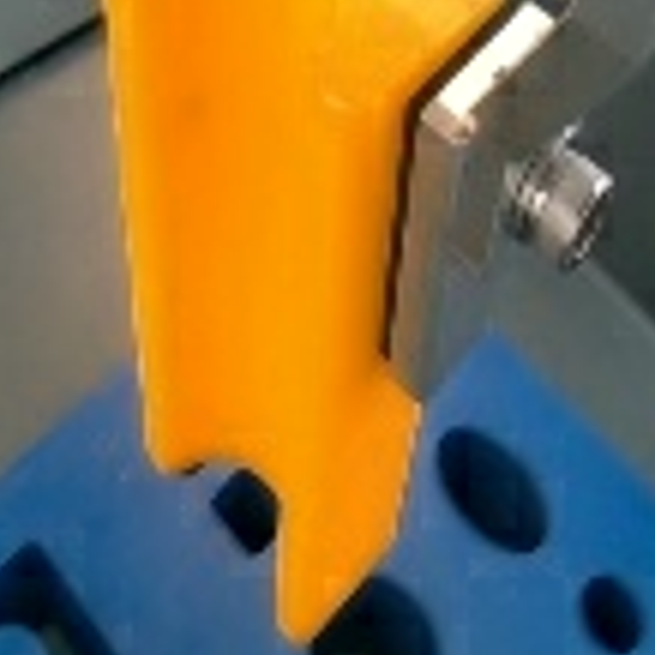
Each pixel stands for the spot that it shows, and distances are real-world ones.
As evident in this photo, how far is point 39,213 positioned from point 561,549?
0.265 metres

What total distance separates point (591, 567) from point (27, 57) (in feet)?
1.113

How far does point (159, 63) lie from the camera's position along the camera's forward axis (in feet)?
0.457

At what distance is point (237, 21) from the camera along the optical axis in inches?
5.37

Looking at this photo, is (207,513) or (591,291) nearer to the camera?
(207,513)

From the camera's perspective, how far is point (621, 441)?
1.370ft

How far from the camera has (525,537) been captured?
355 millimetres

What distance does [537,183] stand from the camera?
0.114 metres

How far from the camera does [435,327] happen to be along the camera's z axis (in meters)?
0.126

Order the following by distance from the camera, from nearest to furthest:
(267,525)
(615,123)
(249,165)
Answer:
(249,165), (267,525), (615,123)

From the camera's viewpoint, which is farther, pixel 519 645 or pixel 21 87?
pixel 21 87

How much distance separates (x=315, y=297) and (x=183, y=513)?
202 millimetres

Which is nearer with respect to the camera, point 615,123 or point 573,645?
point 573,645

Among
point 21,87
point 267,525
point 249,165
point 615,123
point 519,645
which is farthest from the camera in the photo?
point 21,87

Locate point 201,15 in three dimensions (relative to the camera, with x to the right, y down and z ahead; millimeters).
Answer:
(-18, -34, 136)

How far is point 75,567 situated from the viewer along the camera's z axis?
305 millimetres

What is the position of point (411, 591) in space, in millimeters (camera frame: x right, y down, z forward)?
(28, 67, 316)

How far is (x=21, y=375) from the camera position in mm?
397

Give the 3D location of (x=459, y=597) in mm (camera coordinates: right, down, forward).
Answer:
(44, 69, 317)

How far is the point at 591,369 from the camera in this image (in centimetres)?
43.4

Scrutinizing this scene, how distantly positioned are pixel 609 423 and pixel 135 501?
0.711ft

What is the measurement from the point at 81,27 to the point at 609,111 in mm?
275

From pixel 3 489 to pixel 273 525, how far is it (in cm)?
10.0
